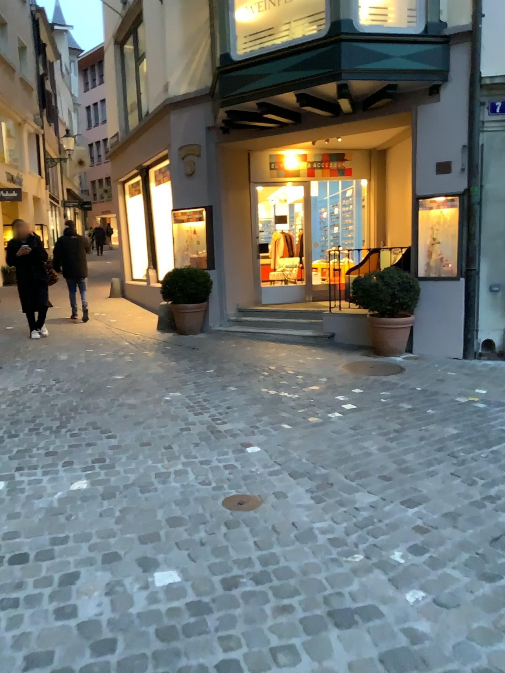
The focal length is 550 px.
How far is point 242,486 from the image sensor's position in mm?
3070

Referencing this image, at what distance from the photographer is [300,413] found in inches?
174

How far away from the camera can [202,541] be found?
8.16 feet

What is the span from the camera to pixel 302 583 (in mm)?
2166

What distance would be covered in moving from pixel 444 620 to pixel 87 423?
2.95 metres

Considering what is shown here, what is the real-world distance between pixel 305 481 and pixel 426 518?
71 cm

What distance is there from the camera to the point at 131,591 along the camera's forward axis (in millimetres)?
2115

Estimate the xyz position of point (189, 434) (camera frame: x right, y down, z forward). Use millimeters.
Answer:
(-443, 748, 3941)

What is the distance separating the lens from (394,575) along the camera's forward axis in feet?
7.26

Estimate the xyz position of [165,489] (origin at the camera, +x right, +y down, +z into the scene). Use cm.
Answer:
(-47, 88, 303)

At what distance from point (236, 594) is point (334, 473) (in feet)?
4.19

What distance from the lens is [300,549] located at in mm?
2420

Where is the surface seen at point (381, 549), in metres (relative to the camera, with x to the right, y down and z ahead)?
(0.57, 0.96, 2.41)

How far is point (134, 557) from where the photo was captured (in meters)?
2.35

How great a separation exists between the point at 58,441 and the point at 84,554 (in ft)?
5.06

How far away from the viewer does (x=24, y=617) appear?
196 cm

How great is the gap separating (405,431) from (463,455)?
53 cm
